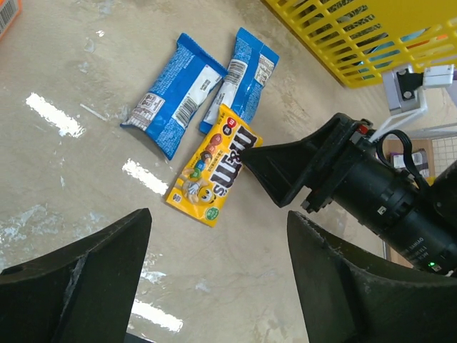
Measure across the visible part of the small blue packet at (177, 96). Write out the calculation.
Real size ~ 5.0 cm
Endpoints: (155, 81), (197, 109)
Apparent size = sqrt((197 - 155)**2 + (109 - 81)**2) = 50 px
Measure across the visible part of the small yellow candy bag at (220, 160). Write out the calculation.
Real size ~ 11.9 cm
Endpoints: (189, 214), (243, 121)
Apparent size = sqrt((243 - 189)**2 + (214 - 121)**2) = 108 px
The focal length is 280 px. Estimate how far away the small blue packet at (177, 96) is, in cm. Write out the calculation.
Distance from the camera = focal length * real size / apparent size = 280 * 5.0 / 50 = 28.0 cm
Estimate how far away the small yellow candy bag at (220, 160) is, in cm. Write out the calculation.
Distance from the camera = focal length * real size / apparent size = 280 * 11.9 / 108 = 30.9 cm
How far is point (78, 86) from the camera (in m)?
0.257
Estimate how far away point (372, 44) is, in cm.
35.1
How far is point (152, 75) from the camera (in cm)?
29.3
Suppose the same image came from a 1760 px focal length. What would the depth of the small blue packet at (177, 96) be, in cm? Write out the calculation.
Distance from the camera = focal length * real size / apparent size = 1760 * 5.0 / 50 = 176.0 cm
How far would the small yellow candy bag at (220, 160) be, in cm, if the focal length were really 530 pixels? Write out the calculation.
Distance from the camera = focal length * real size / apparent size = 530 * 11.9 / 108 = 58.4 cm
